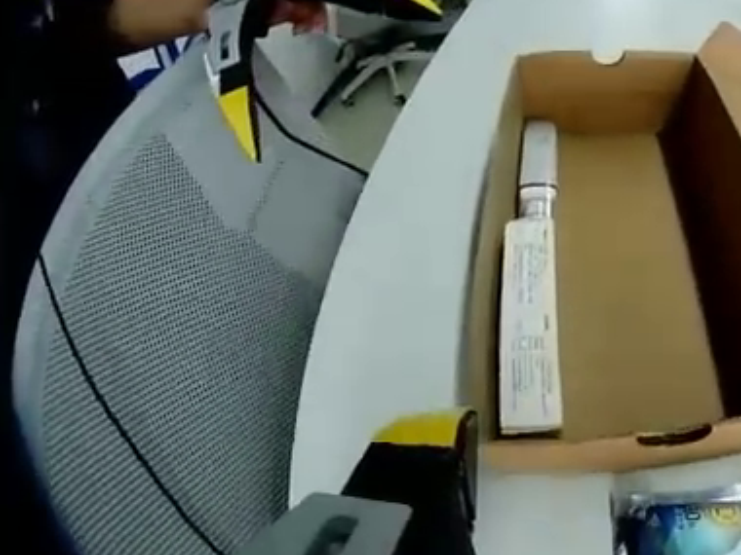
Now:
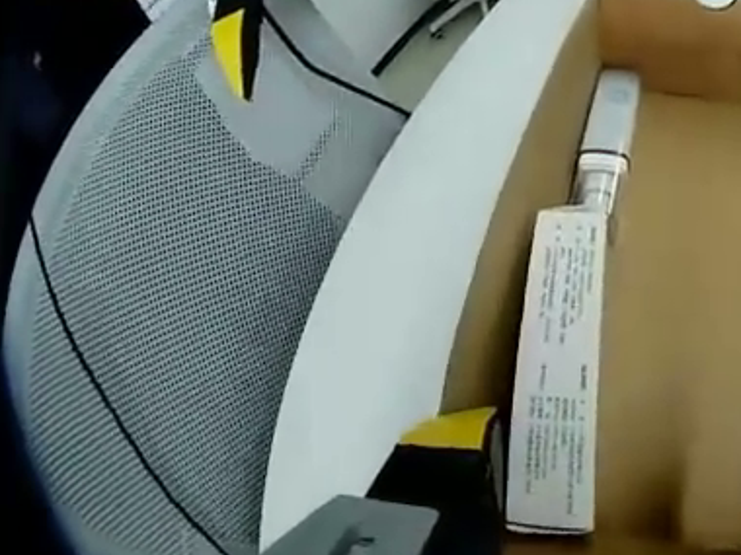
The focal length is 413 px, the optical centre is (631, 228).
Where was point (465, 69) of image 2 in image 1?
[408, 131]
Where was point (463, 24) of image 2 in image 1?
[373, 90]
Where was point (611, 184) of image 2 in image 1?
[546, 207]
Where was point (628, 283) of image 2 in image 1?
[570, 277]
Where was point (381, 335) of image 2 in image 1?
[381, 349]
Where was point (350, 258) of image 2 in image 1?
[340, 293]
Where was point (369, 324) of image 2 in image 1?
[368, 342]
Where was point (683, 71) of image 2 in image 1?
[588, 116]
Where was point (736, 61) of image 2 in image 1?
[629, 103]
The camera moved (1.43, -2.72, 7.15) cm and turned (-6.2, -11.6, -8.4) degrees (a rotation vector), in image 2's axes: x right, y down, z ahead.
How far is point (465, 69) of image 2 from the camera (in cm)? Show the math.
Same point in image 1: (408, 131)
Lens distortion: too large to triangulate
Depth by eye ≈ 32.2 cm
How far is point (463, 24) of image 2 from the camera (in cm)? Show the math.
Same point in image 1: (373, 90)
Lens distortion: too large to triangulate
Depth by eye ≈ 180.0 cm
